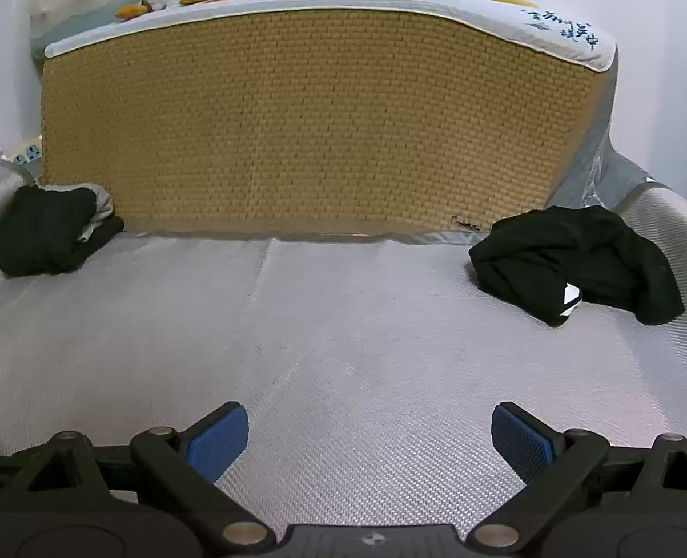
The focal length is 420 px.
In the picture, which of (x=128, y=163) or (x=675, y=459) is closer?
(x=675, y=459)

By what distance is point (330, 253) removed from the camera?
0.695 meters

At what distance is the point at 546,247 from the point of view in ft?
1.872

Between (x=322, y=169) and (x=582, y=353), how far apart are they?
0.504 metres

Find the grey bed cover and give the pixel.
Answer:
[369,327]

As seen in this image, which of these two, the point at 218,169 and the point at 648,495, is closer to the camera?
the point at 648,495

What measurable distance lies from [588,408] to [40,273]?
2.841 feet

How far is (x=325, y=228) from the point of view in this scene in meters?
0.758

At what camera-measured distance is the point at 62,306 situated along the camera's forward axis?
56.2 cm

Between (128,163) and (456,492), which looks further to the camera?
(128,163)

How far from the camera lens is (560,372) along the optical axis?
1.441ft

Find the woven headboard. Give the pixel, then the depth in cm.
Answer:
[312,123], 69.8 cm

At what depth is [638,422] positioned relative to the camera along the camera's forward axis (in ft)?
1.186

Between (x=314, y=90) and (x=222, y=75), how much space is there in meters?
0.164

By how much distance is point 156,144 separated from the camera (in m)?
0.709

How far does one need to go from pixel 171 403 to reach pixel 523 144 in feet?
2.265

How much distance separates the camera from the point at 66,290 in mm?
602

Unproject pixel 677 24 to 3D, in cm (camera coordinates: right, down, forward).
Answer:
(78.8, -63.8, 65.5)

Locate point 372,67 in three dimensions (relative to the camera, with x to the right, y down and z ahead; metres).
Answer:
(0.045, -0.355, 0.658)
